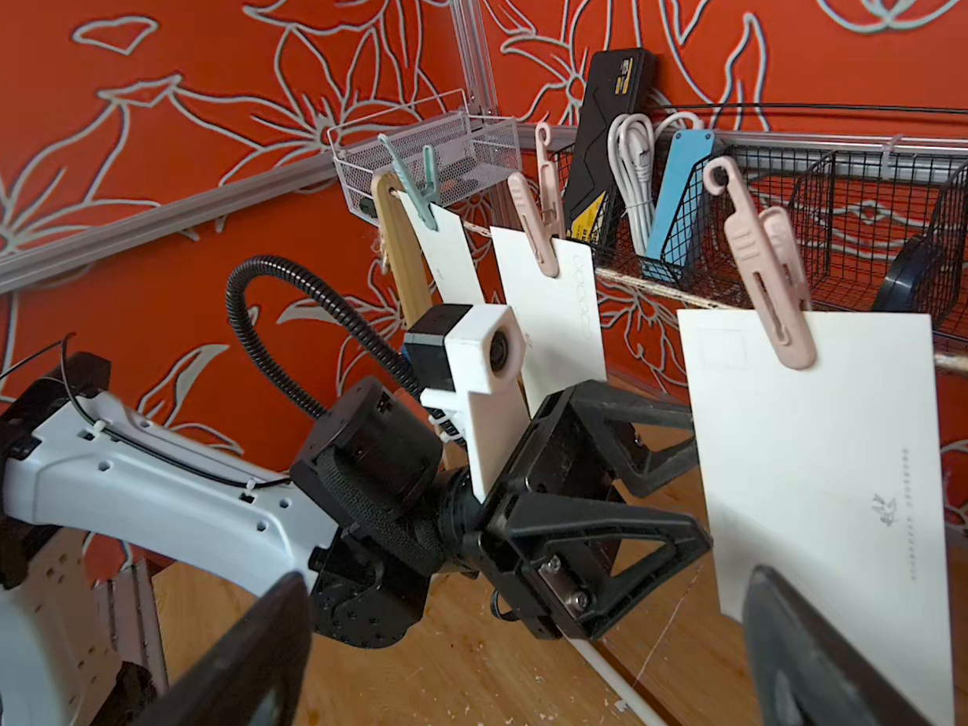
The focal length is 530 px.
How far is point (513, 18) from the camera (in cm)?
82.5
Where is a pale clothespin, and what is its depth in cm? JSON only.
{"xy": [763, 246], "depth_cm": 18.4}
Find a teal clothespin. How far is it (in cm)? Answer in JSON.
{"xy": [423, 194], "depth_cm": 39.8}
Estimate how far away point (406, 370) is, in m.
0.276
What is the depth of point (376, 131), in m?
0.851
